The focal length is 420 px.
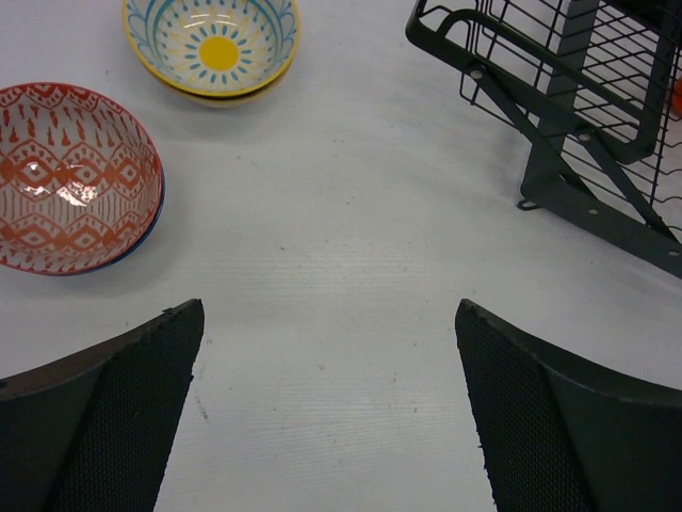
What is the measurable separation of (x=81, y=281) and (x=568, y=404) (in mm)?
332

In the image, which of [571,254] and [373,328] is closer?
[373,328]

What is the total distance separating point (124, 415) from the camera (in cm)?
9.2

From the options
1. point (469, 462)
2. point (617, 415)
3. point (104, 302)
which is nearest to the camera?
point (617, 415)

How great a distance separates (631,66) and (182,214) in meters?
0.532

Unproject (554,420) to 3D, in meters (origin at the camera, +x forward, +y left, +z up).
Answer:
(0.079, -0.040, -0.031)

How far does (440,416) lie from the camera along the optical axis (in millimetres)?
364

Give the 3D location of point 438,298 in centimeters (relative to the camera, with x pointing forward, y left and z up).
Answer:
(38.3, -8.3, -3.6)

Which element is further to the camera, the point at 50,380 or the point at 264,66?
the point at 264,66

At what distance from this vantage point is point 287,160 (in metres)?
0.364

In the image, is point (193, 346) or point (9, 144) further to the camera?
point (9, 144)

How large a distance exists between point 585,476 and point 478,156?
0.388 m

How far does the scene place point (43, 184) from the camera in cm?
28.3

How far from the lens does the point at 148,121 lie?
13.30 inches

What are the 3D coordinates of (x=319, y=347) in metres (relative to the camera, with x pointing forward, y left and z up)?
(0.346, 0.024, -0.073)

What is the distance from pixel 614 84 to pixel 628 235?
0.203m

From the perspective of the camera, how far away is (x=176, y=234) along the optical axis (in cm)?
33.0

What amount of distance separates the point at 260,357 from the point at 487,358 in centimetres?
25.0

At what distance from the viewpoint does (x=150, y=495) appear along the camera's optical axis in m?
0.103

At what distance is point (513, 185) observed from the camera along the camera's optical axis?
1.395ft

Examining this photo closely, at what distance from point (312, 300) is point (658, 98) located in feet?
1.045

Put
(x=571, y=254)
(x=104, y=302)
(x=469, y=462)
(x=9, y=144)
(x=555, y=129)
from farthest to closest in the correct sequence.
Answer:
(x=571, y=254)
(x=469, y=462)
(x=555, y=129)
(x=104, y=302)
(x=9, y=144)

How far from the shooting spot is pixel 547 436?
8.2cm
